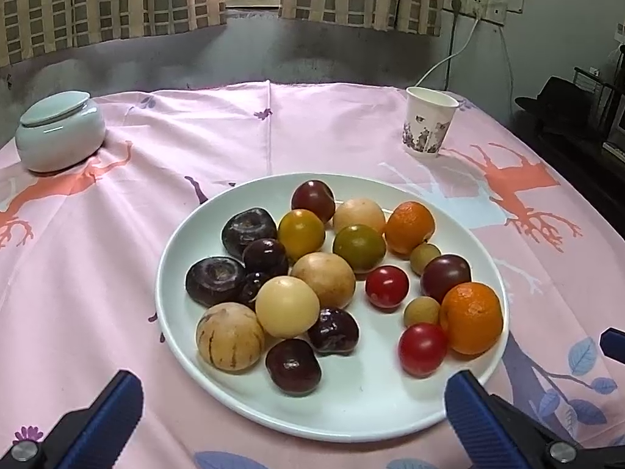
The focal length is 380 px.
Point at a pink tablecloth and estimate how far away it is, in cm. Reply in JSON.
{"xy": [47, 269], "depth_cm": 29.2}
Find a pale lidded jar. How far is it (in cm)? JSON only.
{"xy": [60, 131], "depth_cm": 40.1}
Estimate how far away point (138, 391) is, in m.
0.107
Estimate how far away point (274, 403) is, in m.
0.210
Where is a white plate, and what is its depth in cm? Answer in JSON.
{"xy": [353, 416], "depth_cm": 20.4}
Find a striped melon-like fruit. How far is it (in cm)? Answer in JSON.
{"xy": [231, 336], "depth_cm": 20.9}
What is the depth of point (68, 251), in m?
0.310
